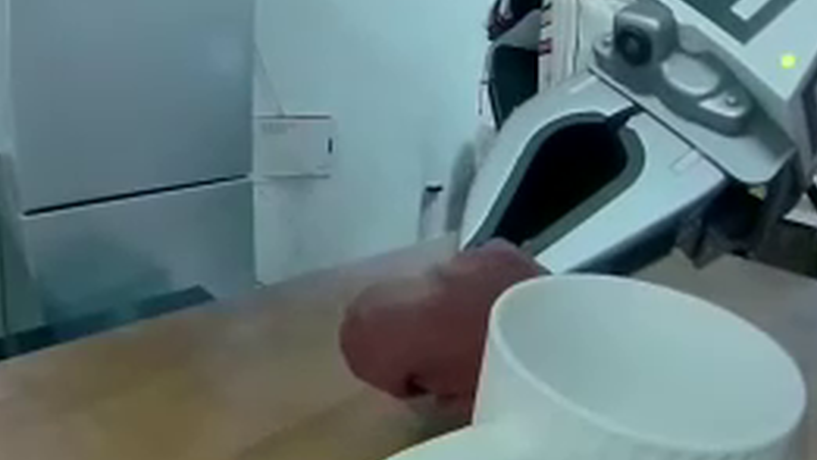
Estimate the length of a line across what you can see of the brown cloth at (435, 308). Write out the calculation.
Real size ≈ 5.9 cm
Endpoints: (391, 392), (466, 251)
Size in the image = √((466 − 391)² + (392 − 251)²) = 160 px
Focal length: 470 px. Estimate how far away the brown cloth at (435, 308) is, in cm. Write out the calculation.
Depth = focal length × real size ÷ size in the image = 470 × 5.9 ÷ 160 = 17.3 cm
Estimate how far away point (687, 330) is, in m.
0.137
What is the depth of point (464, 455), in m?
0.103
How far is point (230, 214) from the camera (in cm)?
108.0
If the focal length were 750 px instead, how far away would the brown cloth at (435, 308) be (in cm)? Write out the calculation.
Depth = focal length × real size ÷ size in the image = 750 × 5.9 ÷ 160 = 27.7 cm
